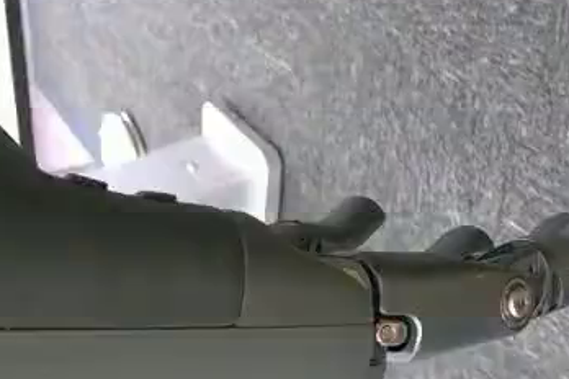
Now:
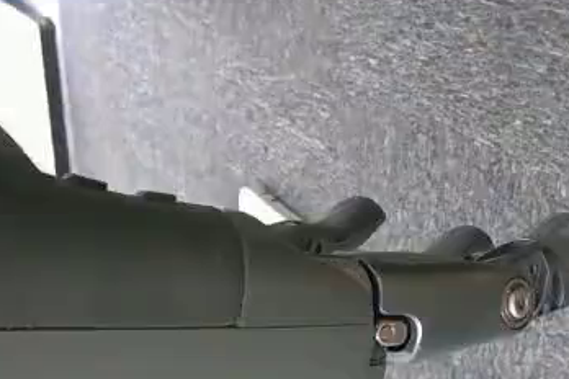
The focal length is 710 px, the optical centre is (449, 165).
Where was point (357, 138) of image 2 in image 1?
[324, 62]
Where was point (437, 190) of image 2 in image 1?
[400, 120]
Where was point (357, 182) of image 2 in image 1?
[321, 106]
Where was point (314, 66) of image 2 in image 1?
out of view
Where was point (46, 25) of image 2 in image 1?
out of view
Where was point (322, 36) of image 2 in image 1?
out of view
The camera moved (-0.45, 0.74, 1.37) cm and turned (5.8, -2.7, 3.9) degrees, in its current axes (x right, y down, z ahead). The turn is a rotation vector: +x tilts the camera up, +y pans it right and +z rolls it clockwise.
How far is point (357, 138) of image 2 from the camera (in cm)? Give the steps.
In image 1: (324, 62)
Lens distortion: small
With the camera's turn undone = (324, 62) rotated by (-5.8, 2.7, -3.9) degrees = (355, 142)
Parallax in y = 142 - 138 = 4 px, too small to triangulate
Depth: about 116.8 cm
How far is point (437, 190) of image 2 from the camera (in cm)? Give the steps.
In image 1: (400, 120)
Lens distortion: small
With the camera's turn undone = (400, 120) rotated by (-5.8, 2.7, -3.9) degrees = (433, 194)
Parallax in x = 433 - 437 = -4 px, too small to triangulate
Depth: about 102.3 cm
